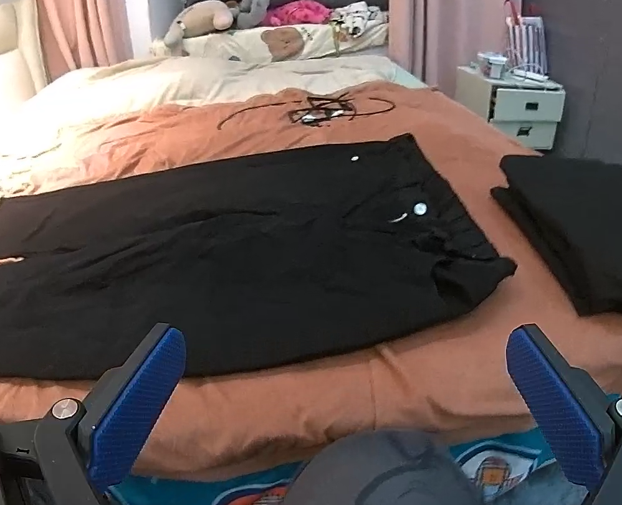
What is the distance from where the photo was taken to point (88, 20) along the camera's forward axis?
1365 mm

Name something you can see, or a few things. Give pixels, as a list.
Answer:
- nightstand [524,108]
- folded black garment [599,232]

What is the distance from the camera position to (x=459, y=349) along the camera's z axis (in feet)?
1.095

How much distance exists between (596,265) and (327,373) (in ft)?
0.947

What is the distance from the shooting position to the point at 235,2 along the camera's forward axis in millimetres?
1489

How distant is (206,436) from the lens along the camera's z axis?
299mm

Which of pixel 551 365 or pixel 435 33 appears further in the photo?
pixel 435 33

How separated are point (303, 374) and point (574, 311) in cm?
27.6

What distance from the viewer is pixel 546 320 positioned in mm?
339

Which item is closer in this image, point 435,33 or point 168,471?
point 168,471

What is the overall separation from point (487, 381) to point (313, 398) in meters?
0.150

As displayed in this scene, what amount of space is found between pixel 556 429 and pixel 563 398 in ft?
0.034

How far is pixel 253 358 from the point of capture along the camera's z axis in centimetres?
34.3

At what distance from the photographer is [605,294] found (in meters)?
0.316

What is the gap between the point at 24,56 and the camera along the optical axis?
1.338 meters

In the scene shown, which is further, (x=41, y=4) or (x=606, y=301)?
(x=41, y=4)

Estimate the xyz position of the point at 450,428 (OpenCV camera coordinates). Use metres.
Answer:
(0.117, 0.156, 0.310)

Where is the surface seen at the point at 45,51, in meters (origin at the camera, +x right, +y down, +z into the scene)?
(-1.309, -0.920, 1.425)
